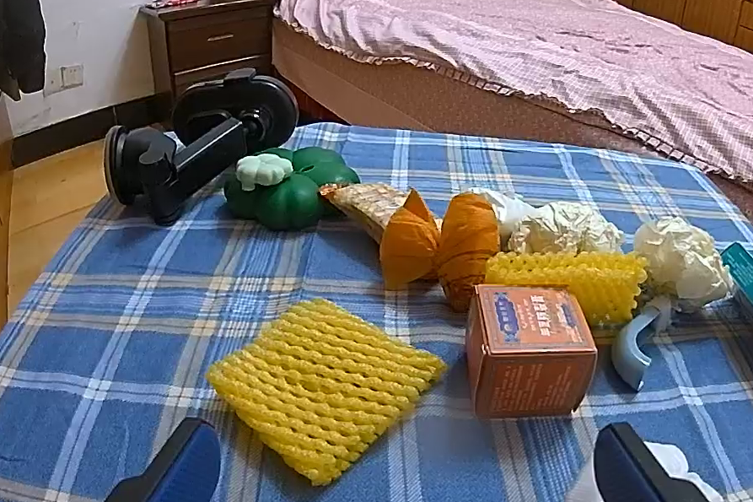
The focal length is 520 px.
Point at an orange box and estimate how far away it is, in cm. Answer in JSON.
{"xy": [530, 343], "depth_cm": 20.8}
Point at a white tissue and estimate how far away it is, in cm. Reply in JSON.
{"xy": [690, 271], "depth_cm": 26.1}
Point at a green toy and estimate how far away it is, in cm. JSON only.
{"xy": [282, 207], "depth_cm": 32.9}
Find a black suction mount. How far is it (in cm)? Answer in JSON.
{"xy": [226, 119], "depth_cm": 39.4}
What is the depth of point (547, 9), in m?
1.802
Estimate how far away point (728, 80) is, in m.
1.163
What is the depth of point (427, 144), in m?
0.467
